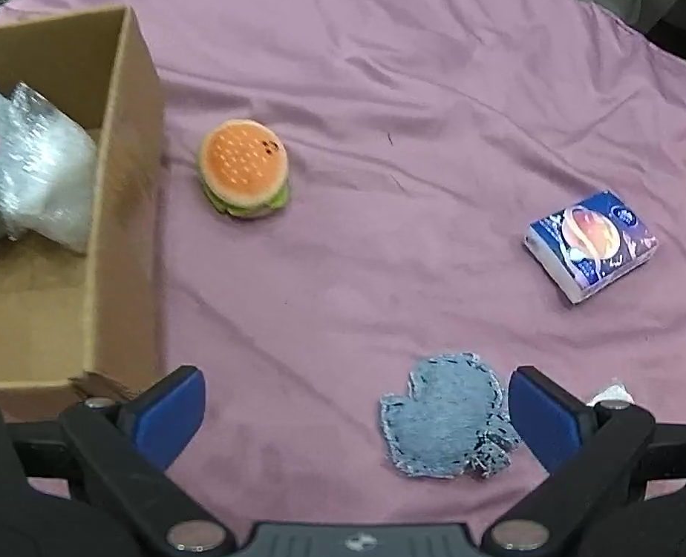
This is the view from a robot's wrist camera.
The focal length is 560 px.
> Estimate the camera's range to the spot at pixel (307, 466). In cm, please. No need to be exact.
24cm
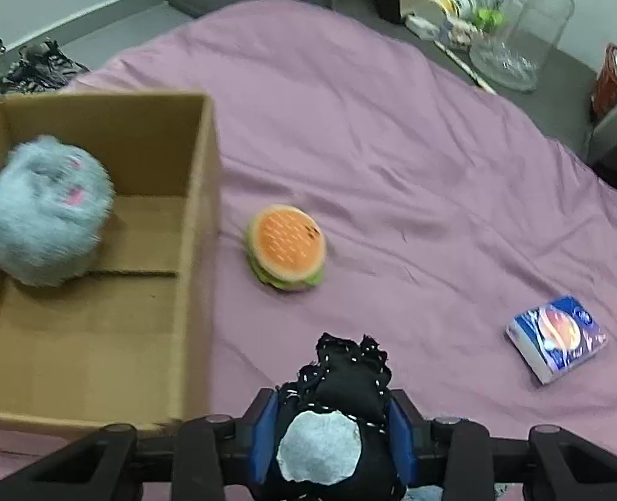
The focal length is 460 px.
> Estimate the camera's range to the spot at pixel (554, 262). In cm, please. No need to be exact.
35cm
